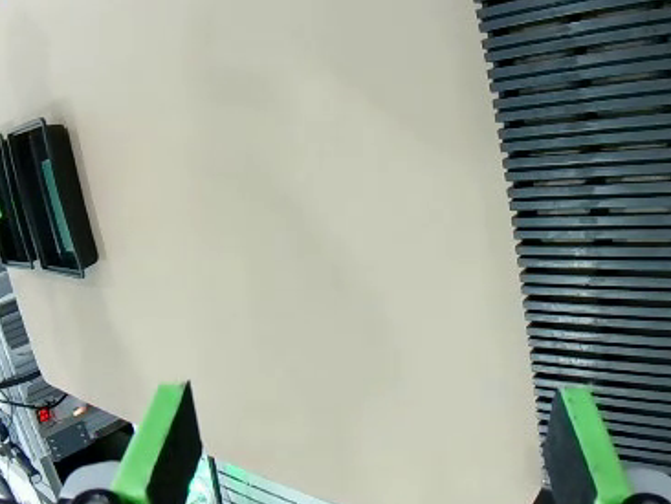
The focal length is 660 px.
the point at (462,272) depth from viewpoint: 0.400 meters
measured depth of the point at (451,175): 0.383 meters
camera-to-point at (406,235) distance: 0.422 meters
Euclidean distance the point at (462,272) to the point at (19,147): 0.633 meters
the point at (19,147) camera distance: 0.775 meters
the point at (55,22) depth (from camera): 0.660 meters
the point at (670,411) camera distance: 0.306 meters
